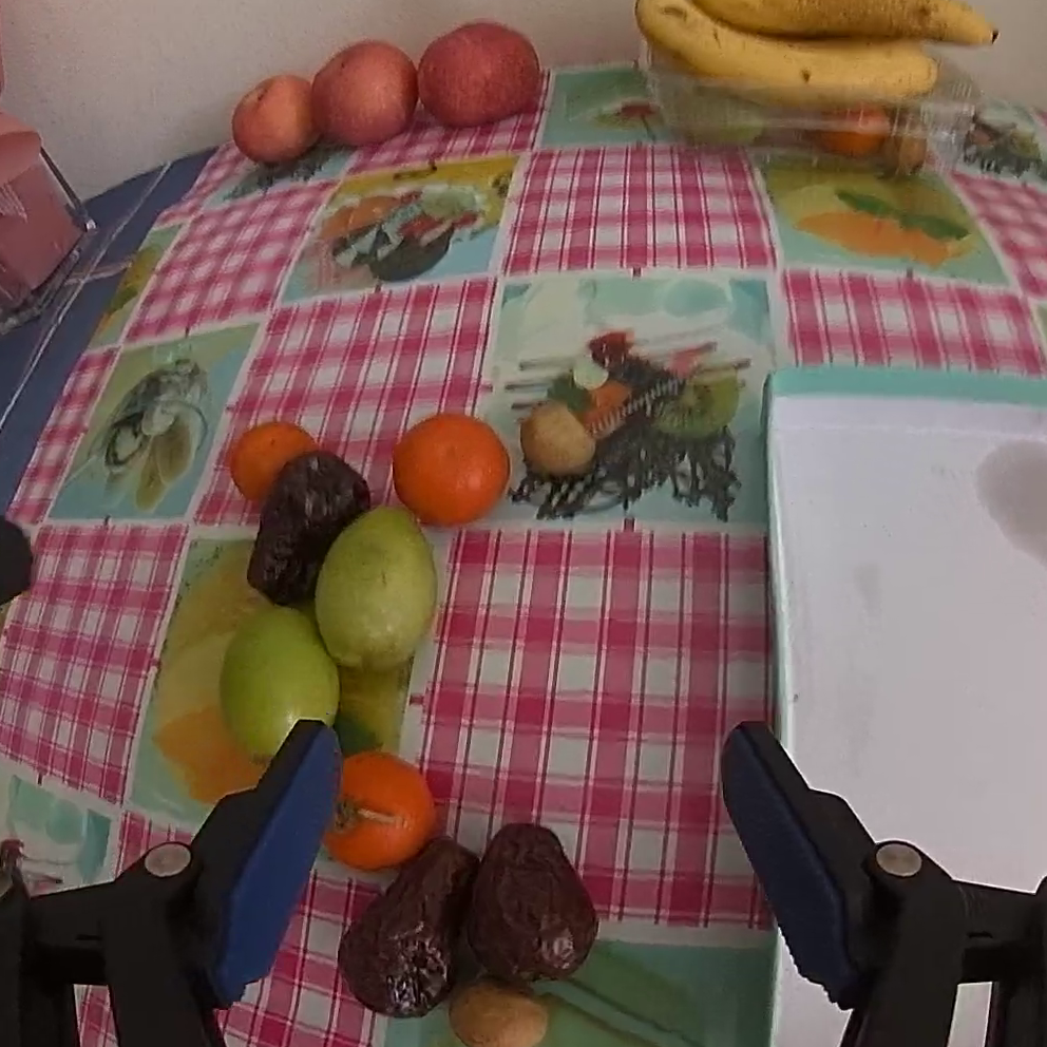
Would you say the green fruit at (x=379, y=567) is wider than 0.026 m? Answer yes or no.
Yes.

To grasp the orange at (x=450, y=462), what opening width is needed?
Approx. 0.037 m.

